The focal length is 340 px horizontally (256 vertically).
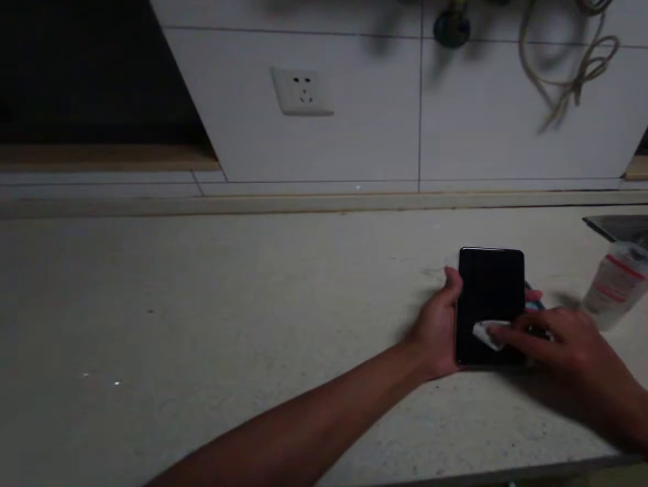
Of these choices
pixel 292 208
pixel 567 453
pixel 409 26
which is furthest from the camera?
pixel 292 208

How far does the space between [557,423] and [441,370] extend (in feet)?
0.386

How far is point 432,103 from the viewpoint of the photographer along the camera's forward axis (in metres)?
0.574

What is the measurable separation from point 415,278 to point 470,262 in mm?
160

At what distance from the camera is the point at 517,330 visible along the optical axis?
0.933 ft

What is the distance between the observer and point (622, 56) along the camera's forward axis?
1.455 feet

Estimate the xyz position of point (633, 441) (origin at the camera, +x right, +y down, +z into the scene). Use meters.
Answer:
(0.237, 0.210, 0.206)

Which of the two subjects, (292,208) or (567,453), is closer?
(567,453)

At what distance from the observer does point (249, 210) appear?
0.764 m

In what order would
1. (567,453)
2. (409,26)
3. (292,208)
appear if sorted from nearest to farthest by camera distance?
1. (567,453)
2. (409,26)
3. (292,208)

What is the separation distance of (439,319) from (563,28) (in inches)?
23.95

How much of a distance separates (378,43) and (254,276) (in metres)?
0.505

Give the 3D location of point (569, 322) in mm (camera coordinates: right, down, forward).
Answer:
(215, 96, 256)

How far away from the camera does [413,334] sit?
31.4 cm

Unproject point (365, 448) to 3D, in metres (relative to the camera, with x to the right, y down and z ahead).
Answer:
(0.034, 0.224, 0.281)

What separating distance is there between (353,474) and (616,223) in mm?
701

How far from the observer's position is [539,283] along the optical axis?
1.413ft

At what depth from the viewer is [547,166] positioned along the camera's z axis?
0.585 m

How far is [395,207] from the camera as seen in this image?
2.339 feet

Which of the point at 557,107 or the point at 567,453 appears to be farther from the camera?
the point at 557,107

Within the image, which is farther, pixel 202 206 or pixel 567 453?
pixel 202 206

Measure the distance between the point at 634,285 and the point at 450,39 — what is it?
1.788ft

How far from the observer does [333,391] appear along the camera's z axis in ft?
0.953
